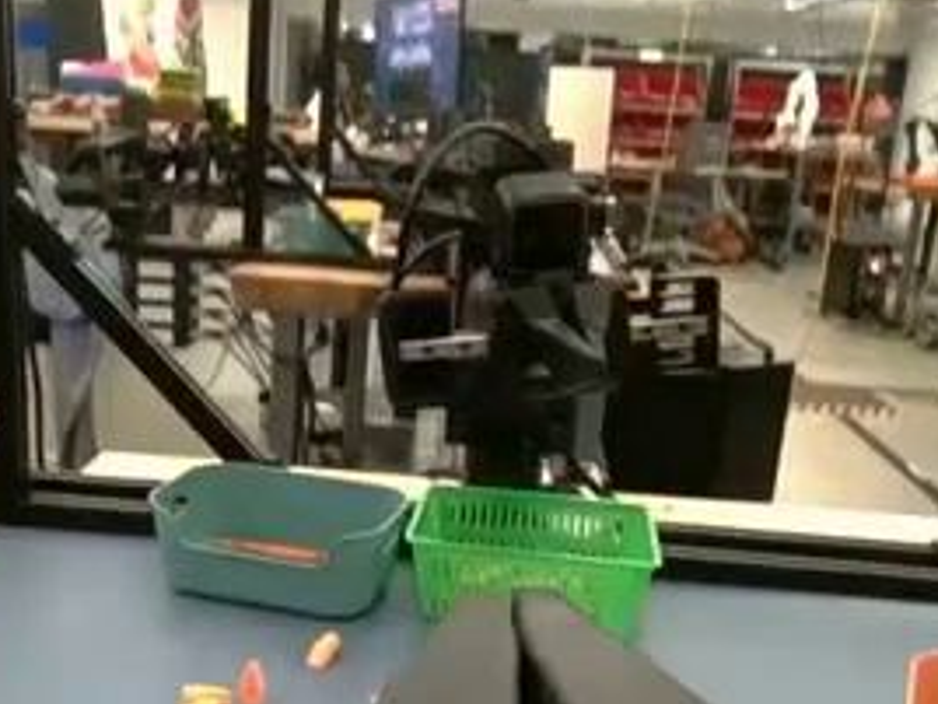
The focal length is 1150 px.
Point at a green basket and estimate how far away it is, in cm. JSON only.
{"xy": [575, 527], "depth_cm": 77.1}
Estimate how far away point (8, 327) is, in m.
0.78
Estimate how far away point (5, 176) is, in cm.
75.8
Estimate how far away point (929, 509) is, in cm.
356.8
